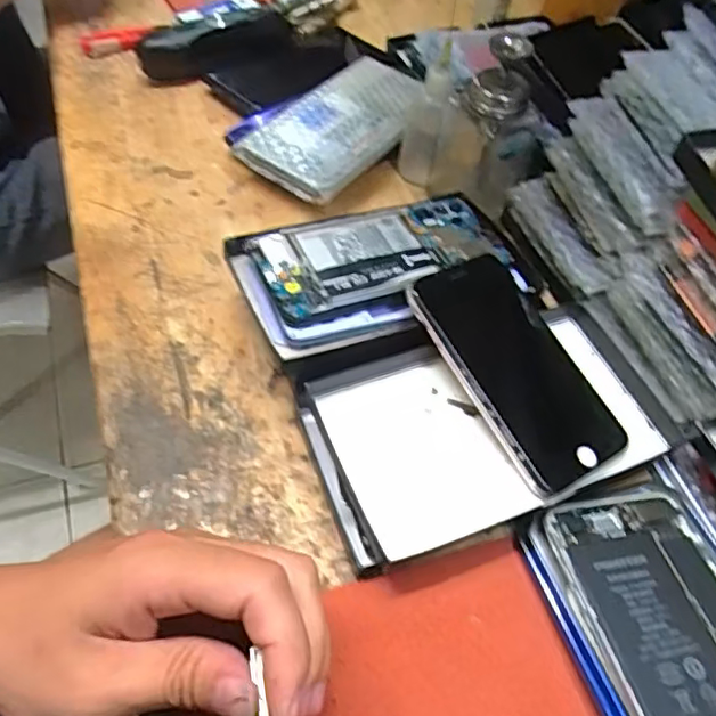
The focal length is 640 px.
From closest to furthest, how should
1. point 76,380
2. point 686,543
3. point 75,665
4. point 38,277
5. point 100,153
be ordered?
point 75,665, point 686,543, point 100,153, point 38,277, point 76,380

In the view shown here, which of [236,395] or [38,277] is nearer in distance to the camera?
[236,395]

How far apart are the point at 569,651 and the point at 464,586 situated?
0.054 m

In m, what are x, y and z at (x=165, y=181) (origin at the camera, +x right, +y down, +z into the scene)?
(-0.141, -0.129, 0.468)

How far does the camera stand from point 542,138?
1.392 feet

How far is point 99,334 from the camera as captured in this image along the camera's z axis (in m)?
0.383

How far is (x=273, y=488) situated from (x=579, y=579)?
0.157 meters

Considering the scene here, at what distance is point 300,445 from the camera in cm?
35.4

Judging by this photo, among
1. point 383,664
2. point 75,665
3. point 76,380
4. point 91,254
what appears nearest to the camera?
point 75,665

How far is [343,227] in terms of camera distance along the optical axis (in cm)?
39.0

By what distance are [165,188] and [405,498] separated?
28.4 centimetres

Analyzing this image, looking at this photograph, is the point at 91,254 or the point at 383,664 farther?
the point at 91,254

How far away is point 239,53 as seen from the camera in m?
0.542

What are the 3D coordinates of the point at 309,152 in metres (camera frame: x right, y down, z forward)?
(-0.034, -0.146, 0.454)

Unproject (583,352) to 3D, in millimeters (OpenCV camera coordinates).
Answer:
(132, -3, 375)

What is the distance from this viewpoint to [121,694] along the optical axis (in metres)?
0.216

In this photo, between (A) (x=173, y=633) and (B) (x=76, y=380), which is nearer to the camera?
(A) (x=173, y=633)

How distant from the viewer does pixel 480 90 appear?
0.407 m

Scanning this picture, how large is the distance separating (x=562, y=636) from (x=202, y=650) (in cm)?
17.0

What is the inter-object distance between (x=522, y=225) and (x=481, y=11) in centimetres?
27.8

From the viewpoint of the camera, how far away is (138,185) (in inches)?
18.11

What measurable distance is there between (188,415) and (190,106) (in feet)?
0.939

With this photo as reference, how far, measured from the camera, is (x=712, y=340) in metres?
0.323
